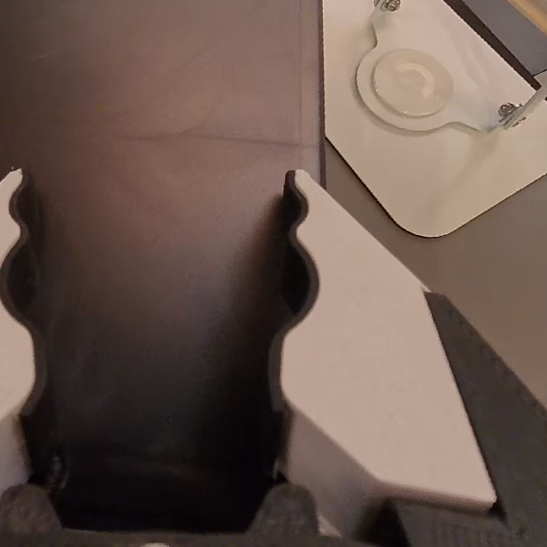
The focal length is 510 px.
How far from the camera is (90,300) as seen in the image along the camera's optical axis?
132 mm

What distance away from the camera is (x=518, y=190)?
430 mm

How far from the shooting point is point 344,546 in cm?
5.8

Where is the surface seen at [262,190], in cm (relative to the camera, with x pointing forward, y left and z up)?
(15.1, 0.5, 2.5)

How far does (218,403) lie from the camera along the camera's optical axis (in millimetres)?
133

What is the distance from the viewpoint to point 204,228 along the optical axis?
0.14m

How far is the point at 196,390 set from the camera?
13.2 cm

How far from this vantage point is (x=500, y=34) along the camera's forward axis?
1.561 feet

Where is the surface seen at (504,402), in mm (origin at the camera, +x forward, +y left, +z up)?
(82, -30, -17)

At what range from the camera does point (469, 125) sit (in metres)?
0.43

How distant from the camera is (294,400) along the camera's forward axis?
0.08m
